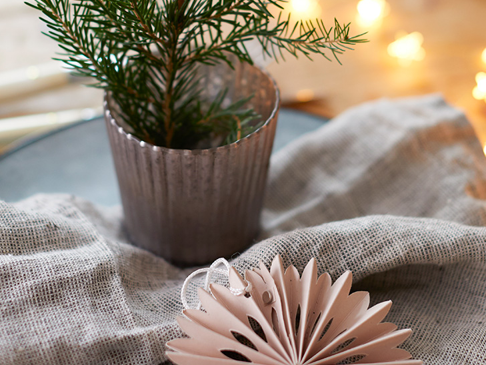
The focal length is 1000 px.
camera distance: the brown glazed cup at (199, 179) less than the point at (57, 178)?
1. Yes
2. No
1. Yes
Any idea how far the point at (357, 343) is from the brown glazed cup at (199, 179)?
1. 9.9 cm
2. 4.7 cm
1. 9.9 cm
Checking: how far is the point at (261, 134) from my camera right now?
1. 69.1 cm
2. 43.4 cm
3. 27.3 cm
2. 43.4 cm
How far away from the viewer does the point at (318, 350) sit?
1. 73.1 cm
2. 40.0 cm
2. 40.0 cm
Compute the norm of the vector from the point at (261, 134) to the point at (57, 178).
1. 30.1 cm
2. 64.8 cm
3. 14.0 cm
3. 14.0 cm
